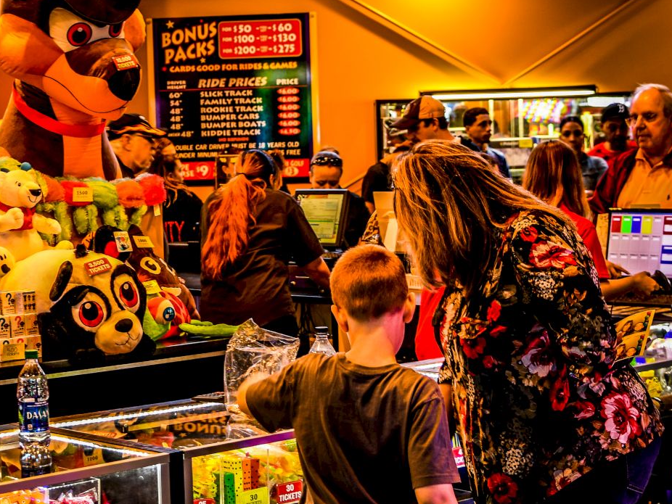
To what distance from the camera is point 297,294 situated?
22.4 ft

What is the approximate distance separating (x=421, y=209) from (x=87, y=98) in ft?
8.43

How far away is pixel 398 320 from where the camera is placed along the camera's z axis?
224cm

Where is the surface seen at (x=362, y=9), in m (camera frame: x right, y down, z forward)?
(0.25, -2.32, 10.39)

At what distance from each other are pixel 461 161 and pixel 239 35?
828 cm

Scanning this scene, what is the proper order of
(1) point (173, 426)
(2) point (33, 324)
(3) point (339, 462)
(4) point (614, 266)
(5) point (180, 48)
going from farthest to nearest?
(5) point (180, 48)
(4) point (614, 266)
(2) point (33, 324)
(1) point (173, 426)
(3) point (339, 462)

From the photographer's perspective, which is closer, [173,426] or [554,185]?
[173,426]

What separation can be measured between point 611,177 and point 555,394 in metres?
3.61

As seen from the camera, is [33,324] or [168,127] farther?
[168,127]

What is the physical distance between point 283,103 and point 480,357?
8436 mm

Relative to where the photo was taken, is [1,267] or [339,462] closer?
[339,462]

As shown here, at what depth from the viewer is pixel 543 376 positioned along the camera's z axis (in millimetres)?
2191

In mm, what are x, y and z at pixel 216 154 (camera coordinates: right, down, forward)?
(-1157, -950, 10501)

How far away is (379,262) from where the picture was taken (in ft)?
7.43

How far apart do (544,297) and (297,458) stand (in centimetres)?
89

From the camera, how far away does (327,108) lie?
34.4 feet

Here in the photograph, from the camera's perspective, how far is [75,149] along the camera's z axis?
455 centimetres

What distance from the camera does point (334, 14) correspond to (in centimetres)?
1041

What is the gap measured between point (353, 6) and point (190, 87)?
5.73 ft

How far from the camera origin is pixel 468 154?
2.35 metres

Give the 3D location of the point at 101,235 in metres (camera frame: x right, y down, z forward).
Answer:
(-0.93, -0.07, 4.27)

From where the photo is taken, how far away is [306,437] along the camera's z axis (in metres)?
2.19

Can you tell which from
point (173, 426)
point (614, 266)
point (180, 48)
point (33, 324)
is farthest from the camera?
point (180, 48)
